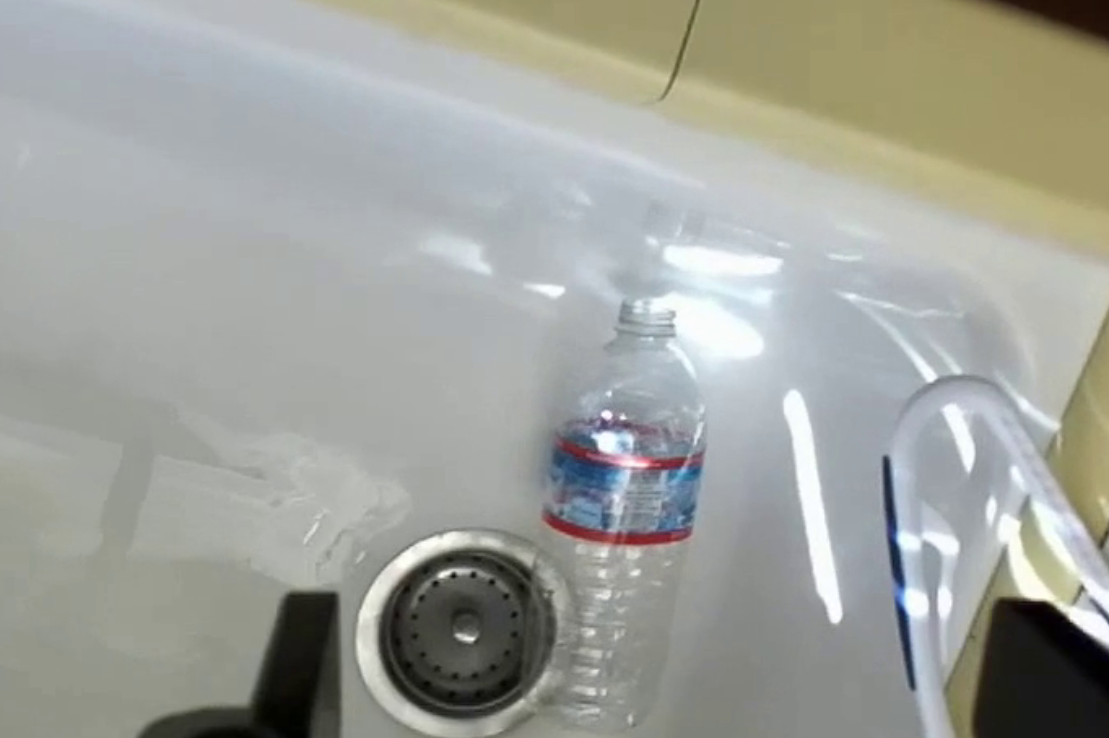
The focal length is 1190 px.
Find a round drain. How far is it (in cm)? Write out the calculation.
Position in the image: (459, 605)
Endpoints: (452, 737), (464, 530)
Size in pixels = sqrt((464 - 452)^2 + (737 - 530)^2) = 207 px
True size: about 10.9 cm
Depth = focal length * true size / size in pixels = 1190 * 10.9 / 207 = 62.7 cm
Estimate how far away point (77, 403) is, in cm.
54.6
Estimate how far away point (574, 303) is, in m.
0.543
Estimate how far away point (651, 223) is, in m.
0.520
